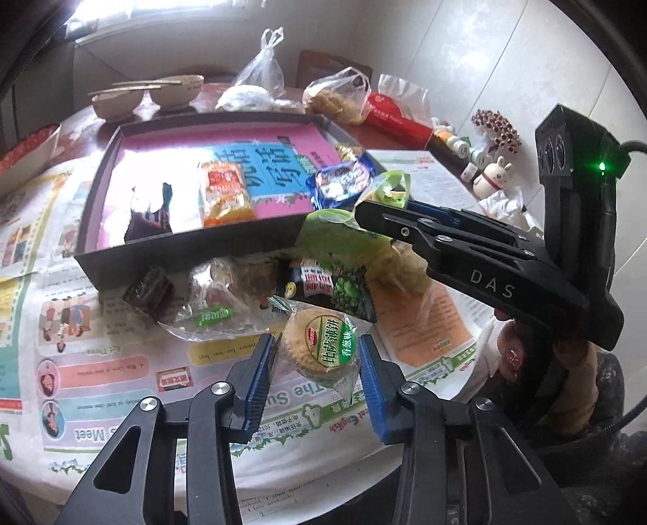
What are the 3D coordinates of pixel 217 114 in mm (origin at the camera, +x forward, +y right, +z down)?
(265, -137, -219)

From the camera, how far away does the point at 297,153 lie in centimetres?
29.1

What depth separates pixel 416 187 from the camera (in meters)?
0.364

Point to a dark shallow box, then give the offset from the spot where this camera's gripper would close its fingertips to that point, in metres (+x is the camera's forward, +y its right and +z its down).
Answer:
(182, 242), offset (0.011, -0.086, -0.056)

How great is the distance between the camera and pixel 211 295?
12.6 cm

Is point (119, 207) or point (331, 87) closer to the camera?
point (119, 207)

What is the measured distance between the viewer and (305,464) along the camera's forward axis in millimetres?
112

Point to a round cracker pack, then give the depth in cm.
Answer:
(322,349), 11.0 cm

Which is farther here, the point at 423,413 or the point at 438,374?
the point at 438,374

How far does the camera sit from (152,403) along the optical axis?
6.4 centimetres

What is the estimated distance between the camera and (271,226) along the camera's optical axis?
0.559 feet

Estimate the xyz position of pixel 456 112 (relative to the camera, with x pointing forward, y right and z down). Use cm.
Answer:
(72.5, 55.2, -66.0)

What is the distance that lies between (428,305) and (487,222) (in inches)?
3.87

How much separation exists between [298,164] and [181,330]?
23.2cm

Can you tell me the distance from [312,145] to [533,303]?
32.0 cm

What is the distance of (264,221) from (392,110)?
1.653 ft

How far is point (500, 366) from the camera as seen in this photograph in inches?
5.22

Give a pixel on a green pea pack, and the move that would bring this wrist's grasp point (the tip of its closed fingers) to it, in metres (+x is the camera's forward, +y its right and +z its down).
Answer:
[336, 289], offset (0.032, 0.012, -0.026)

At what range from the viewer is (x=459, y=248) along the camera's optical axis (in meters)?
0.090

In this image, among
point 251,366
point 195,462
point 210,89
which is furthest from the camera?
point 210,89
